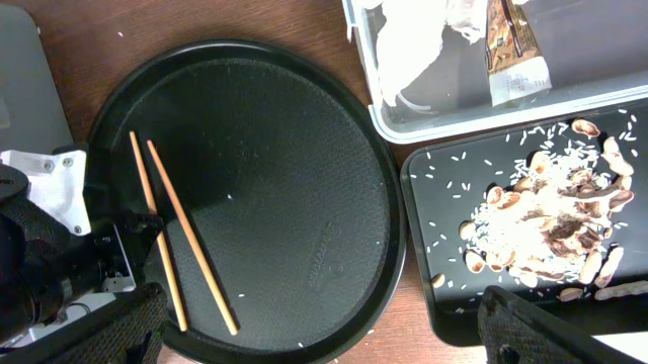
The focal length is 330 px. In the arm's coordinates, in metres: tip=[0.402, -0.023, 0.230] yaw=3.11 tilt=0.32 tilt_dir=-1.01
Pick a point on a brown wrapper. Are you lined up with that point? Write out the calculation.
Brown wrapper: pixel (511, 56)
Going straight down, the gripper lands at: (366, 179)
Gap right in the image ≈ 0.097 m
Gap up in the image ≈ 0.098 m
Image right, in the arm's axes = (cos(yaw), sin(yaw)) = (cos(3.11), sin(3.11)) = (-1.000, 0.032)
Image up, in the arm's axes = (-sin(yaw), cos(yaw)) = (-0.032, -1.000)
Move = gap right · image right + gap up · image up = 0.097 · (-1.000, 0.032) + 0.098 · (-0.032, -1.000) = (-0.100, -0.095) m
New position = tip + move = (0.402, -0.023) + (-0.100, -0.095) = (0.302, -0.118) m
Distance to move = √((-0.100)² + (-0.095)²) = 0.138 m
Lined up (within 0.02 m)? 0.138 ≥ 0.02, so no
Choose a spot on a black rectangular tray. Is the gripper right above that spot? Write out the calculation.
Black rectangular tray: pixel (446, 293)
Going straight down, the gripper lands at: (366, 179)
Gap right in the image ≈ 0.082 m
Gap up in the image ≈ -0.113 m
Image right, in the arm's axes = (cos(yaw), sin(yaw)) = (cos(3.11), sin(3.11)) = (-1.000, 0.032)
Image up, in the arm's axes = (-sin(yaw), cos(yaw)) = (-0.032, -1.000)
Move = gap right · image right + gap up · image up = 0.082 · (-1.000, 0.032) + (-0.113) · (-0.032, -1.000) = (-0.078, 0.116) m
New position = tip + move = (0.402, -0.023) + (-0.078, 0.116) = (0.324, 0.093) m
Distance to move = √((-0.078)² + 0.116²) = 0.140 m
Lined up (within 0.02 m)? 0.140 ≥ 0.02, so no
